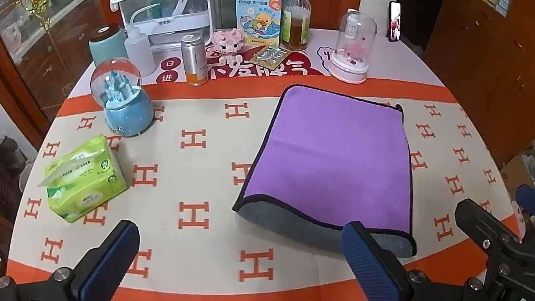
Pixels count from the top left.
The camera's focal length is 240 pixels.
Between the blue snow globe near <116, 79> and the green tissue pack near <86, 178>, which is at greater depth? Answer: blue snow globe
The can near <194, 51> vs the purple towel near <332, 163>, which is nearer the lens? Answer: purple towel
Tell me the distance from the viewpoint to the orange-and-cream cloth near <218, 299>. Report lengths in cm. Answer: 28.1
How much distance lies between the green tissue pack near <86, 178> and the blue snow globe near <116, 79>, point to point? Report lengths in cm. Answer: 18.3
